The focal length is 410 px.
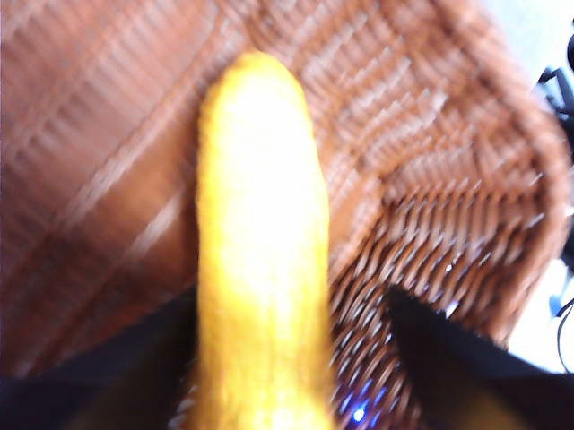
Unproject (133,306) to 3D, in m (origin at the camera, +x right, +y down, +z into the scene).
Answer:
(-0.065, 0.037, 0.166)

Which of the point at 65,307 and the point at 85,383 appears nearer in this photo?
the point at 85,383

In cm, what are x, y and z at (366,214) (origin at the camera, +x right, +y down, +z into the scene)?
(3.9, -0.1, 22.0)

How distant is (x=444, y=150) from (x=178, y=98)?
12.0 centimetres

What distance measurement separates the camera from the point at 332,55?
17.3 cm

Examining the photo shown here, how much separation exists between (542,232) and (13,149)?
201 mm

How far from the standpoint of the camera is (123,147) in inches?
6.30

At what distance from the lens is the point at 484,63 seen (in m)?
0.145

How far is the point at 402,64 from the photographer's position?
162mm

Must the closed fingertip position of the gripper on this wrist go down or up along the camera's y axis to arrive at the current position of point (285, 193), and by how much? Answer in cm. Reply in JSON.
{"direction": "up", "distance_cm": 3.3}

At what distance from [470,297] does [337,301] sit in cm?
6.2

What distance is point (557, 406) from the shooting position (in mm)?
60

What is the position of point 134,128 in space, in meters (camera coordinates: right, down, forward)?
(-0.063, -0.035, 0.162)

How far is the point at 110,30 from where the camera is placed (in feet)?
0.507

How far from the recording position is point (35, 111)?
14.6cm

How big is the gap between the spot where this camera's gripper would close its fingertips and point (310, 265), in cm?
2.5

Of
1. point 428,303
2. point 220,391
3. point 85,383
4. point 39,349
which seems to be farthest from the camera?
point 428,303

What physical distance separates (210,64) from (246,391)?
0.133m

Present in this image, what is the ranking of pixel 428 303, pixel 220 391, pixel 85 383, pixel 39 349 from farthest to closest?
pixel 428 303 > pixel 39 349 > pixel 220 391 > pixel 85 383

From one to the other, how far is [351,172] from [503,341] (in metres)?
0.107

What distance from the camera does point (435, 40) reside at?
0.488 feet

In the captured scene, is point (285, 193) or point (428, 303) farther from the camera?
point (428, 303)

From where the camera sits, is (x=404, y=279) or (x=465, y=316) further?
(x=404, y=279)

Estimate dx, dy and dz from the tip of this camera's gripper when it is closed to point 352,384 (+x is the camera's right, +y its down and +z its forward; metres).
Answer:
(0.025, 0.046, 0.043)

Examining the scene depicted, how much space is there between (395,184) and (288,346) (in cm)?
13.6

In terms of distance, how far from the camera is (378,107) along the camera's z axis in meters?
0.184

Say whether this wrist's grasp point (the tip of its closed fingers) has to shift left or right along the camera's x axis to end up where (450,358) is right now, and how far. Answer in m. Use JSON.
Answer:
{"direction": "right", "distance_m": 0.035}
